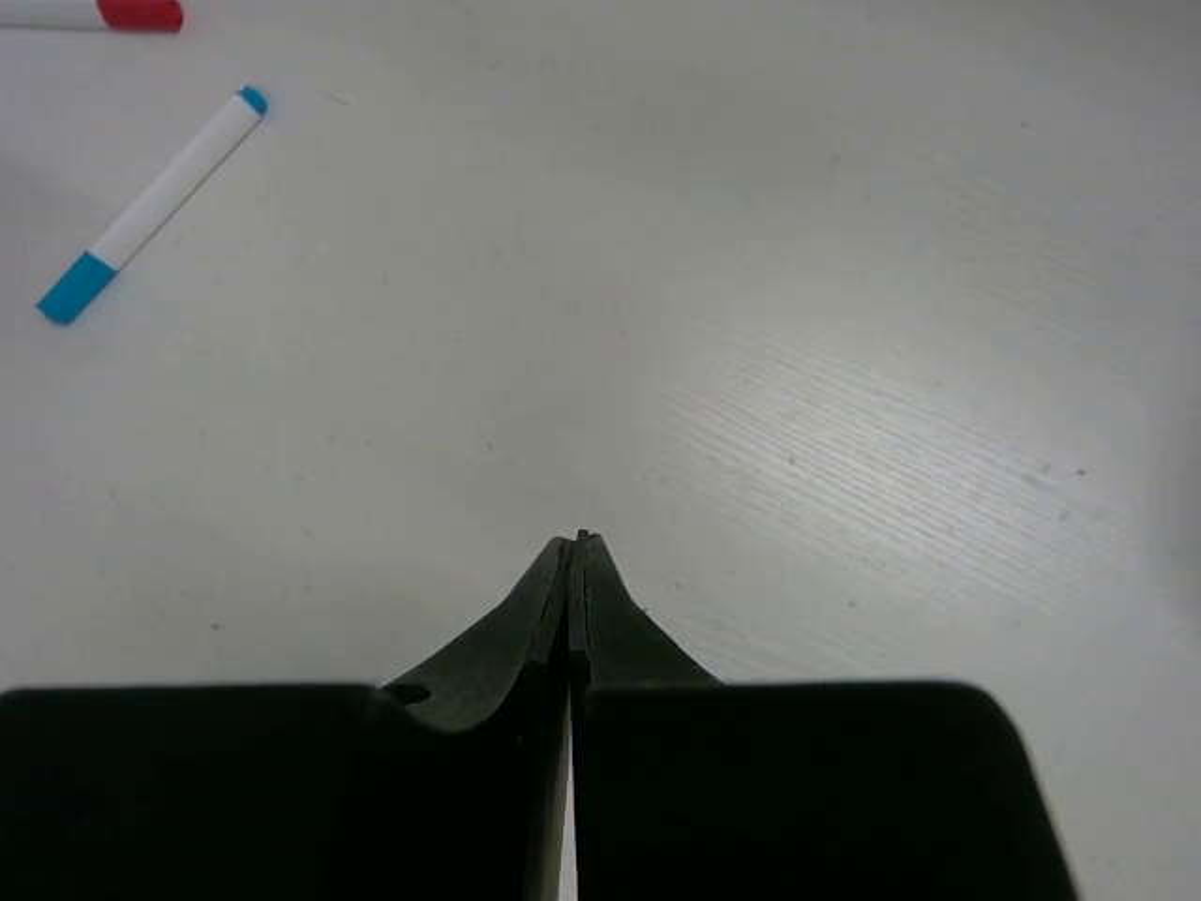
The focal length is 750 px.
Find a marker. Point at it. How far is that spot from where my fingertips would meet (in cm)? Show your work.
Where the fingertips would meet: at (578, 552), depth ≈ 14.9 cm
Marker: at (235, 121), depth ≈ 29.6 cm
Ahead = object depth - fingertip depth = 29.6 - 14.9 = 14.7 cm
Right of the fingertips ≈ -14.3 cm
Down from the fingertips ≈ -15.4 cm
Distance = √(ahead² + right² + down²) = √(14.7² + (-14.3)² + (-15.4)²) = 25.6 cm
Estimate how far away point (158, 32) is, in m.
0.309
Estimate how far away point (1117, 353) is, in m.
0.279
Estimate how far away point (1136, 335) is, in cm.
28.0
